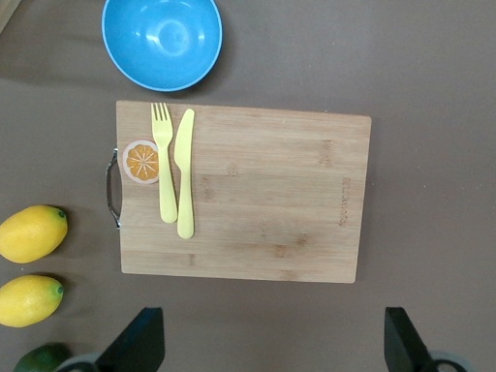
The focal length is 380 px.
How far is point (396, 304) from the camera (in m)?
0.56
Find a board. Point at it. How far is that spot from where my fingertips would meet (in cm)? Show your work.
Where the fingertips would meet: pixel (274, 315), depth ≈ 16.4 cm
Board: pixel (267, 200), depth ≈ 50.7 cm
Ahead = object depth - fingertip depth = 50.7 - 16.4 = 34.3 cm
Right of the fingertips ≈ -3.1 cm
Down from the fingertips ≈ -2.7 cm
Straight-line distance = √(ahead² + right² + down²) = √(34.3² + (-3.1)² + (-2.7)²) = 34.5 cm
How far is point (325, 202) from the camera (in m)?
0.51
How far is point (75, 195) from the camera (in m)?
0.51
